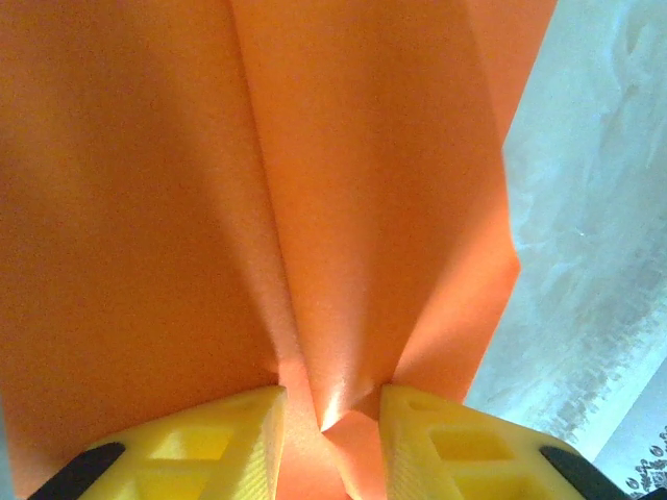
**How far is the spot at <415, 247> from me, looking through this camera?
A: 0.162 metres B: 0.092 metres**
B

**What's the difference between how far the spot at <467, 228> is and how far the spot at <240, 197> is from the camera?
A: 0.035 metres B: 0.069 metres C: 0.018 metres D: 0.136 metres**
A

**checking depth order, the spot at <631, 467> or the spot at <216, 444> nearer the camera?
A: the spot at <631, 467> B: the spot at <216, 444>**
B

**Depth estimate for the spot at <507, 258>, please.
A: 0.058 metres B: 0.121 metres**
B

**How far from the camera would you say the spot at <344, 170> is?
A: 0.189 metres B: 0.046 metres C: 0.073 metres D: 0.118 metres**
C

